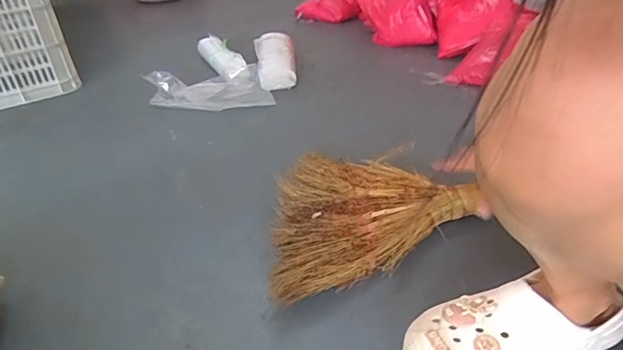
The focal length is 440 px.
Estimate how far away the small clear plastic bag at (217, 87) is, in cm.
110.8
